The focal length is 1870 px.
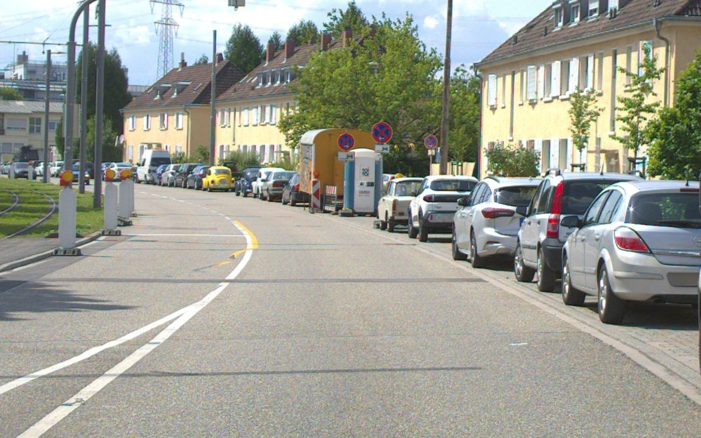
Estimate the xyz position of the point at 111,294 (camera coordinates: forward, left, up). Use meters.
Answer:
(22.08, 2.81, -0.89)

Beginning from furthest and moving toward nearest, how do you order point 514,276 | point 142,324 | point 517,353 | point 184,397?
point 514,276, point 142,324, point 517,353, point 184,397

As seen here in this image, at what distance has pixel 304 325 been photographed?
18.1 m

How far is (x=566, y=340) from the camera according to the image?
1616 centimetres

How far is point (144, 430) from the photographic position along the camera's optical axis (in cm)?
1057

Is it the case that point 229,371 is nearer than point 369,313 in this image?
Yes

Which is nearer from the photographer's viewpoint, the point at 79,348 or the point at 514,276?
the point at 79,348

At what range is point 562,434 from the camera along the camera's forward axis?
10.6 meters

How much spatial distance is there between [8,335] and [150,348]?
1.89 metres

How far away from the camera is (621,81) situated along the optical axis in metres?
64.0

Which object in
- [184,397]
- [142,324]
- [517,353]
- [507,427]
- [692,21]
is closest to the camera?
[507,427]

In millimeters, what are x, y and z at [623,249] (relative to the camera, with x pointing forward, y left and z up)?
(18487, -2707, -298)

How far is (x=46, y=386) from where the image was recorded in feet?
41.7

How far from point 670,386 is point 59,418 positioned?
4.35m

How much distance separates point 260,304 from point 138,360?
6.07 meters

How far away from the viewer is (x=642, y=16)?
206 feet

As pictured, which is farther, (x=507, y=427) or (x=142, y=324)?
(x=142, y=324)

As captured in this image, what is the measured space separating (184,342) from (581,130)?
179 feet

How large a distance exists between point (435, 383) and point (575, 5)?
63.8m

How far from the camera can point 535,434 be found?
1055 centimetres

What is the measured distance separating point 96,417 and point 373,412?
168 centimetres

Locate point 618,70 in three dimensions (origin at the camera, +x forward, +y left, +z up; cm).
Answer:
(6487, -933, 516)

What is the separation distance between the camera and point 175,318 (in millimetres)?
18693
